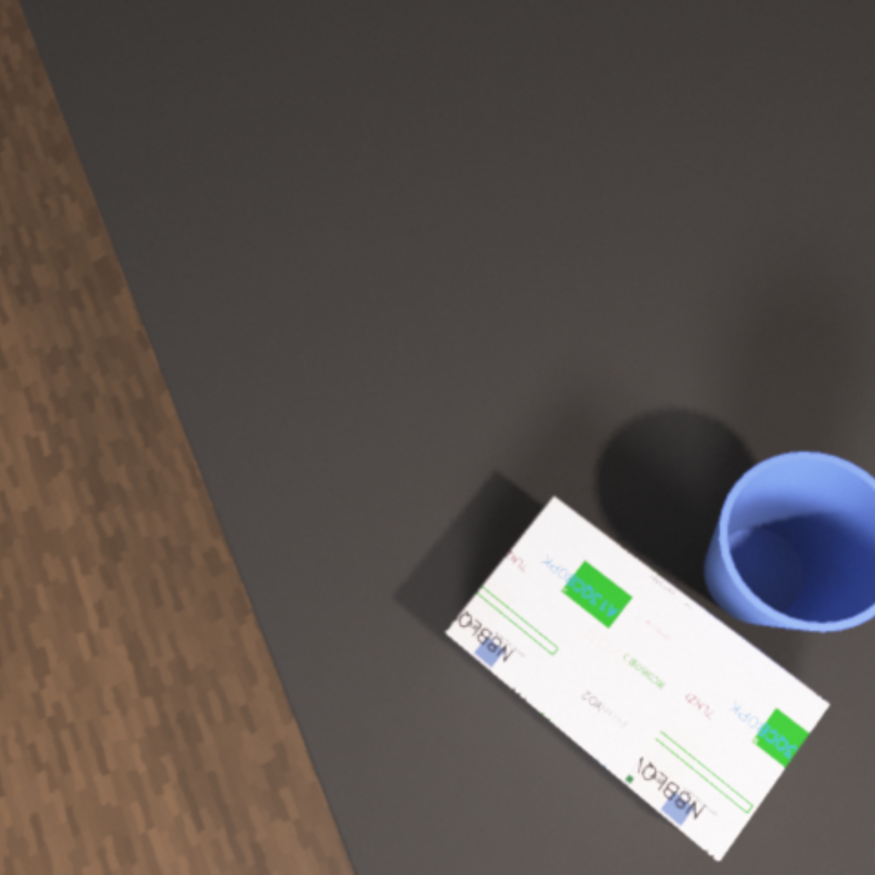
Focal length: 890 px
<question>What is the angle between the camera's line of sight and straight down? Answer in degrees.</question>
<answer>18 degrees.</answer>
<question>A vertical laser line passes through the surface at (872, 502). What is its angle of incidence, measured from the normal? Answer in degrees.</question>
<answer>82 degrees.</answer>
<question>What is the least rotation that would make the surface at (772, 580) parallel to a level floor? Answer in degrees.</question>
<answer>0 degrees.</answer>
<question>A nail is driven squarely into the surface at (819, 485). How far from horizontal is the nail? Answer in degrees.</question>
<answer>7 degrees.</answer>
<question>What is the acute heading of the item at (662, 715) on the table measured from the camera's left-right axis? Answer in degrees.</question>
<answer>40 degrees.</answer>
